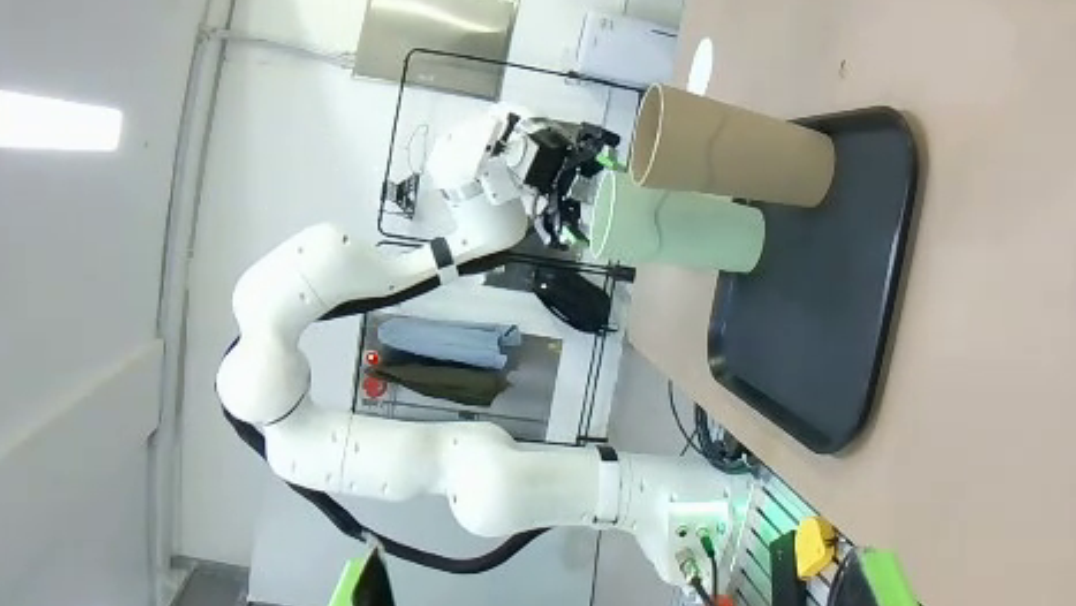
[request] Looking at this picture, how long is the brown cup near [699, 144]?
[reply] Around 0.168 metres, longest side.
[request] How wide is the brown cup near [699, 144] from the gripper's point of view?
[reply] It measures about 0.071 metres.
